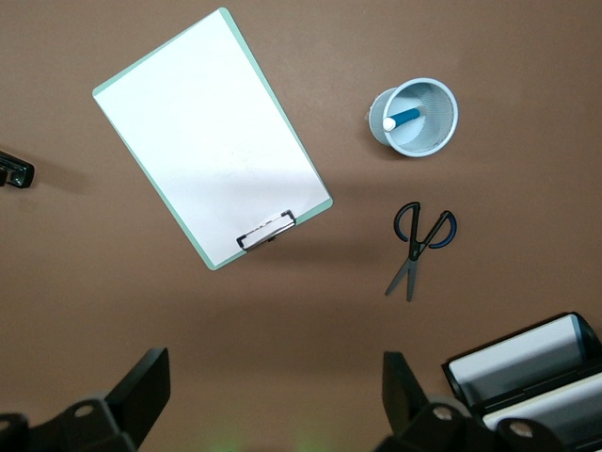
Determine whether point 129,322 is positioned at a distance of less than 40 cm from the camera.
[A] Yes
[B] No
B
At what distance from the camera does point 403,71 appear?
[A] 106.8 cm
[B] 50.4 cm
B
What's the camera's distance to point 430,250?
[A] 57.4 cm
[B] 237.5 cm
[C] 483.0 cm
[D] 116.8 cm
A
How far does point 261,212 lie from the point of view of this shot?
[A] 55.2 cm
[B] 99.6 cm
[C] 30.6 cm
A
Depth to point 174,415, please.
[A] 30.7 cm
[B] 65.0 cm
B
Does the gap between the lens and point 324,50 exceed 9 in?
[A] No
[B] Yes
B
